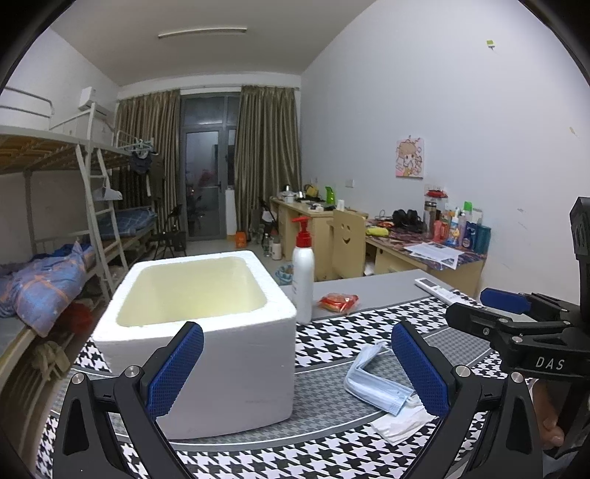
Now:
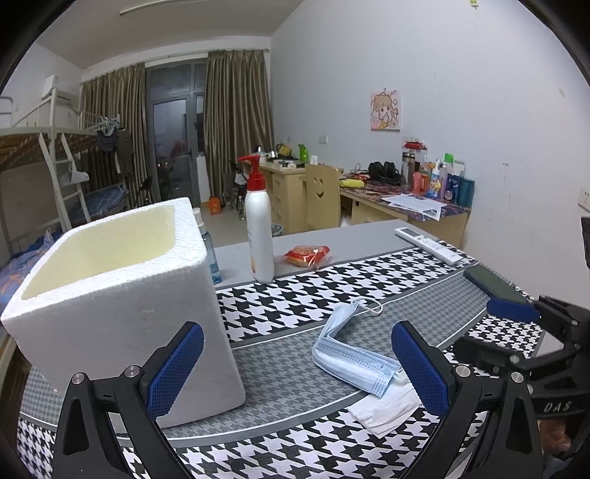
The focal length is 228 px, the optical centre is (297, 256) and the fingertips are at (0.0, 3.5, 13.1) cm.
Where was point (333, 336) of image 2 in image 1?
[361, 368]
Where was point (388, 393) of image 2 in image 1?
[401, 413]
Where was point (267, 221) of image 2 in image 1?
[312, 275]
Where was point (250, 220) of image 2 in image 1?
[297, 271]
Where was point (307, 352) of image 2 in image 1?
[339, 381]
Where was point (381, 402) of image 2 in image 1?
[396, 419]
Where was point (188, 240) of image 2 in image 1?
[276, 296]
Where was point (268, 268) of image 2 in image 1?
[307, 312]
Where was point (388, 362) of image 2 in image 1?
[403, 389]
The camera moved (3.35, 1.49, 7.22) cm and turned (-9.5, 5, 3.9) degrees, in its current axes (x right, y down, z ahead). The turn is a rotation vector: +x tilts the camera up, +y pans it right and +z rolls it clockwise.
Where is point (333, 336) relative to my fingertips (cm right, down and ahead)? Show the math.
In image 1: (361, 368)
Lens distortion: too large to triangulate
Estimated depth ≈ 22.9 cm
Right of the camera ≈ 3.8 cm
Down from the camera ≈ 8.4 cm
From the fingertips = (right, down, depth) − fingertips = (3.8, 8.4, 22.9) − (0.0, 3.5, 13.1) = (3.8, 4.9, 9.8) cm
Between the fingers? no
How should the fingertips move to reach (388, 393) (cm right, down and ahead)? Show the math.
In image 1: (401, 413)
Lens distortion: too large to triangulate
Estimated depth ≈ 18.1 cm
Right of the camera ≈ 8.9 cm
Down from the camera ≈ 13.5 cm
From the fingertips = (right, down, depth) − fingertips = (8.9, 13.5, 18.1) − (0.0, 3.5, 13.1) = (8.9, 10.0, 5.0) cm
Between the fingers? no
